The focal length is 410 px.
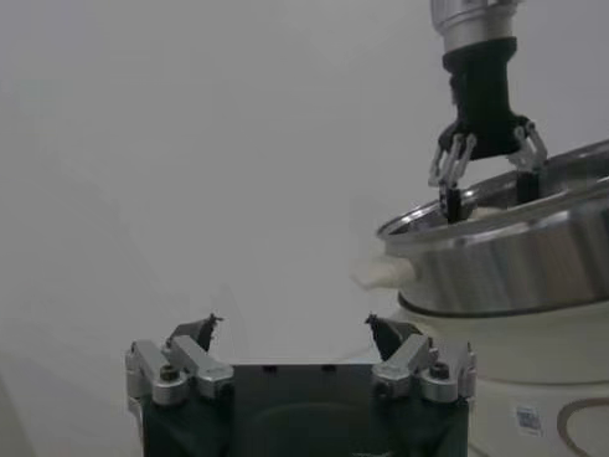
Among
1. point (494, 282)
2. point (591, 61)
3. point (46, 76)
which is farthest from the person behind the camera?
point (591, 61)

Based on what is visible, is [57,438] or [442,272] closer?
[442,272]

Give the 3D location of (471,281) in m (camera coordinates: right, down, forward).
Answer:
(0.120, 0.038, 0.303)

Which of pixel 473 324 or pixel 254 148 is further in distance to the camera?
pixel 254 148

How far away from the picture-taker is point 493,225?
28.4 cm

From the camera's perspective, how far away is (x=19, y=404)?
636 mm

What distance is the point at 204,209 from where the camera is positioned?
0.65 meters

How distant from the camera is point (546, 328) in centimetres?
28.0

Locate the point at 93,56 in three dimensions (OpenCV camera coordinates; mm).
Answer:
(-332, -270, 615)

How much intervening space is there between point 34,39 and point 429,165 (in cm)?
66.5

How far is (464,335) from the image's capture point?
0.32m

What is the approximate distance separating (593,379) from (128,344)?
0.61 meters

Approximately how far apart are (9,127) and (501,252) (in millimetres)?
704

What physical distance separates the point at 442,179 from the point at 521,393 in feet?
0.69

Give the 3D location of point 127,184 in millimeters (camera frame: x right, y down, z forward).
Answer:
(-285, -71, 633)

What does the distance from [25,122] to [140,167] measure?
0.639 ft

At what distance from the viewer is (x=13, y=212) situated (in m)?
0.62

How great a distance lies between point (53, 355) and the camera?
0.64 m

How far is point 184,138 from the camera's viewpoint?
63.8 cm

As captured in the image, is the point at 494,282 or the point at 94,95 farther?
the point at 94,95

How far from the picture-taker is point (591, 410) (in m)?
0.28

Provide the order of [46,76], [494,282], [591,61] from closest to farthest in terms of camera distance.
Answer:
[494,282], [46,76], [591,61]

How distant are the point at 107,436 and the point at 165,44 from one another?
2.130 feet
